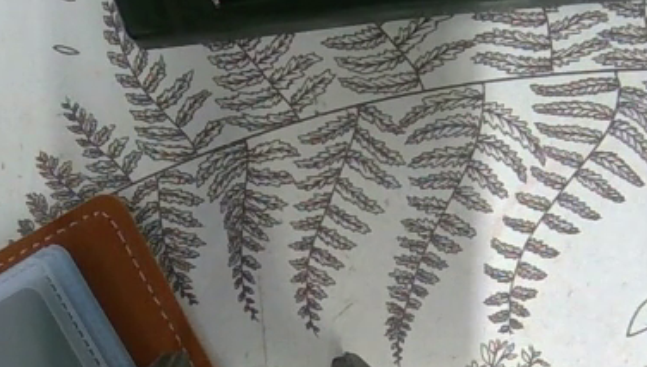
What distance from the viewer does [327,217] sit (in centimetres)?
15.0

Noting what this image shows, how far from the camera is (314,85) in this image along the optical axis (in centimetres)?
15.0

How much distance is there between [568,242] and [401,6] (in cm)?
6.1

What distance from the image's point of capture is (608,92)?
15.0cm

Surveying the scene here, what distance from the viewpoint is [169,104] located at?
15.0cm

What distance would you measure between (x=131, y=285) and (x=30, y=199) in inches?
1.09

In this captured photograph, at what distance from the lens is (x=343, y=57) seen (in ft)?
0.492

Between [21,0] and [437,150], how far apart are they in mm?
88

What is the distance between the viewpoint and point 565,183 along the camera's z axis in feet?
0.493

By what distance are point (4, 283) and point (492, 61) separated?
4.15 inches

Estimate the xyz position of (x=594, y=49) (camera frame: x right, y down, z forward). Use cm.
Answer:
(5.1, -2.5, 15.0)

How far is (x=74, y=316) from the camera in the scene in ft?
0.472

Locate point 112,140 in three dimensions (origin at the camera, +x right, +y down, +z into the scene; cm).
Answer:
(-4.3, -0.9, 15.0)

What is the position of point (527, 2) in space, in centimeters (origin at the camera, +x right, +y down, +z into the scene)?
(3.1, -2.8, 12.4)

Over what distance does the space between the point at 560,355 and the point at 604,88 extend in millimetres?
53

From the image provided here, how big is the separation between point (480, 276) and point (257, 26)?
0.067 meters

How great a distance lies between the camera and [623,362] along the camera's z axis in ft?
0.493

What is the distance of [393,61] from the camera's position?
0.150m
